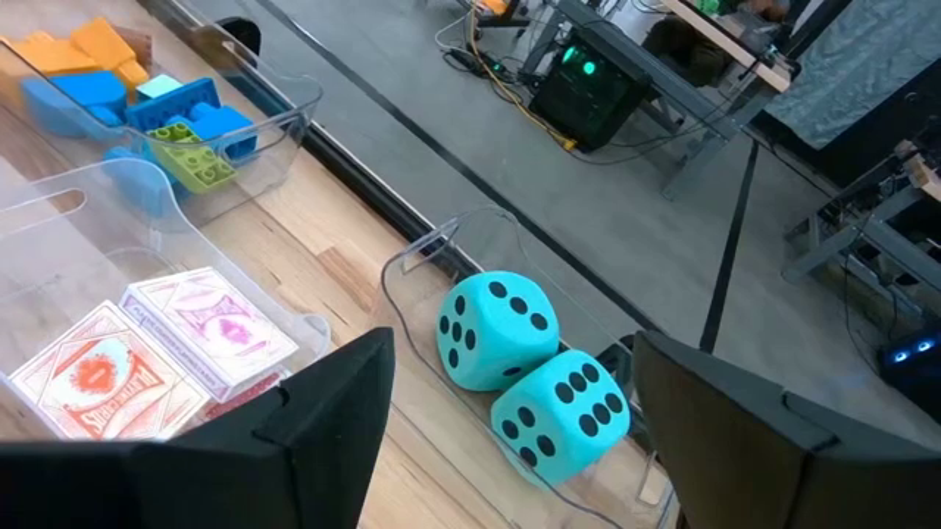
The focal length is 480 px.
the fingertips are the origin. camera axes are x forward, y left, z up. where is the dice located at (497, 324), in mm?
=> [271, -11, -27]
